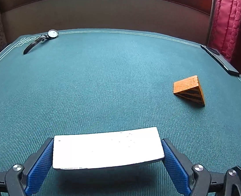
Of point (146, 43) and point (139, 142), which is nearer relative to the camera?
point (139, 142)

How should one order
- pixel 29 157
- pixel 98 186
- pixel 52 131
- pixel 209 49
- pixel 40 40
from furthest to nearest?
pixel 209 49 → pixel 40 40 → pixel 52 131 → pixel 98 186 → pixel 29 157

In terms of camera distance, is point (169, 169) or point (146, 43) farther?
point (146, 43)

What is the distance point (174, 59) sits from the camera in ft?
0.922

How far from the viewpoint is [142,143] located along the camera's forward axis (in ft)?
0.342

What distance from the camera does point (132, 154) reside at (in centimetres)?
9.6

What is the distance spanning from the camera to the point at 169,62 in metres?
0.268

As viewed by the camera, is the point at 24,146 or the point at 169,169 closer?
the point at 169,169

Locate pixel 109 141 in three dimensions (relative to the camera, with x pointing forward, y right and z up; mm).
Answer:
(103, -8, -34)

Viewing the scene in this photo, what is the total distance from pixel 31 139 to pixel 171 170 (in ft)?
0.470

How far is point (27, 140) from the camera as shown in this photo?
121 millimetres

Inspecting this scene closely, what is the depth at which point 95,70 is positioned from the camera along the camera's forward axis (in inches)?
8.70

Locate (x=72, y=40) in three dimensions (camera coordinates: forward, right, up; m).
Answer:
(0.309, -0.119, 0.147)

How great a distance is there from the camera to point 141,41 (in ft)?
1.096

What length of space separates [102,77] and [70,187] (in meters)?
0.160

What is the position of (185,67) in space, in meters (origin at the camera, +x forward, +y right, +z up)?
(0.265, 0.142, 0.066)

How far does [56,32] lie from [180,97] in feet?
1.198

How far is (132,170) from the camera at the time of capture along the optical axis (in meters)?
0.116

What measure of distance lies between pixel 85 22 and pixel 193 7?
517 millimetres

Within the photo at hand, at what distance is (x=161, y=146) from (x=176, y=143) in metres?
0.051

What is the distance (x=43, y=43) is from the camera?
0.991 feet

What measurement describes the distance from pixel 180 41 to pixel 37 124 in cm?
44.5

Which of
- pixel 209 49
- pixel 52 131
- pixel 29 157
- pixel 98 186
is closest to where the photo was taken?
pixel 29 157
